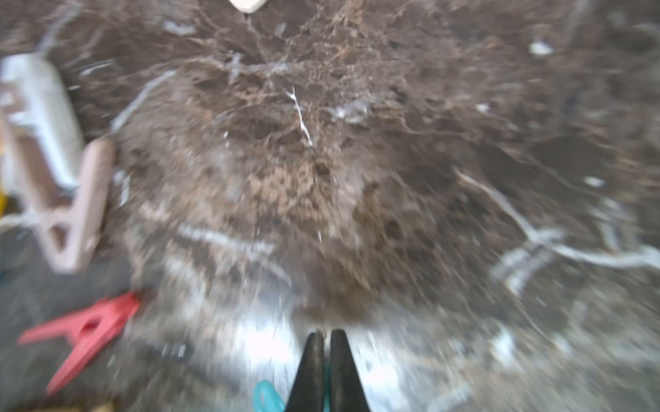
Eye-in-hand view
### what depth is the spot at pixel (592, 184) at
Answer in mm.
105

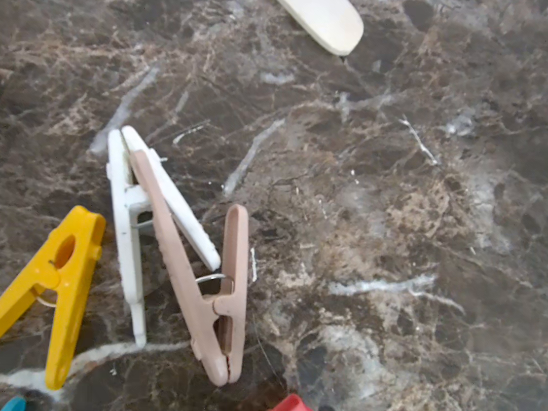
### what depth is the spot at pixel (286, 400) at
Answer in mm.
116

